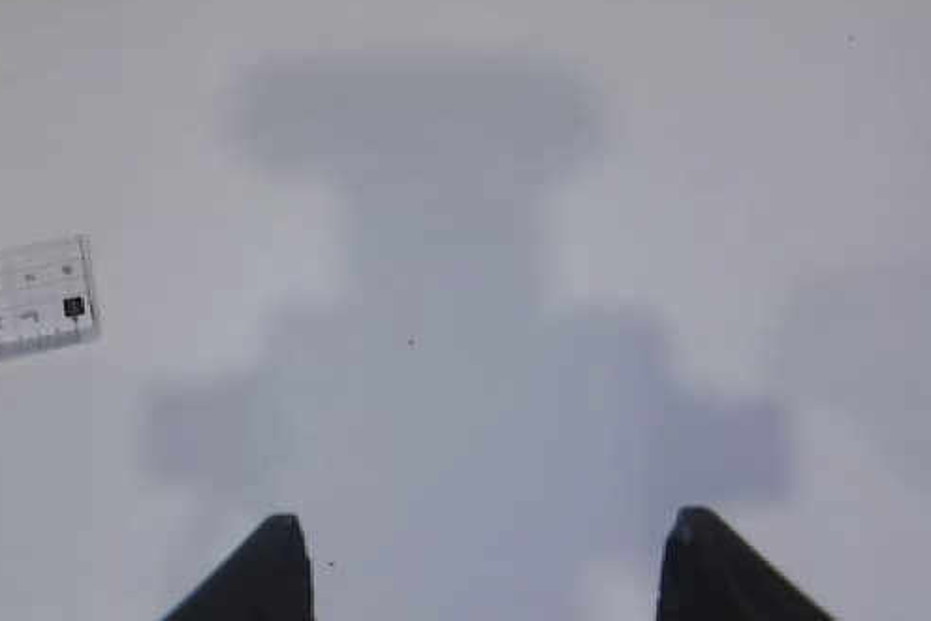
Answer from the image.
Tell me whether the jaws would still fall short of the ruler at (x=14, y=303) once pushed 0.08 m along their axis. Yes.
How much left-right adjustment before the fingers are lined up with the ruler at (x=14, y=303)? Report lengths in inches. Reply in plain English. The off-center distance of the ruler at (x=14, y=303) from the gripper centerline is 4.9 in to the left.
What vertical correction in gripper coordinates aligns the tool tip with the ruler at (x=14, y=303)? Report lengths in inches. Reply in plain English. The gripper's vertical error to the ruler at (x=14, y=303), expressed in its own frame, is 0.9 in down.
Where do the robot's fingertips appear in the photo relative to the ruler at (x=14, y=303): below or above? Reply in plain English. The robot's fingertips appear below the ruler at (x=14, y=303) in the photo.
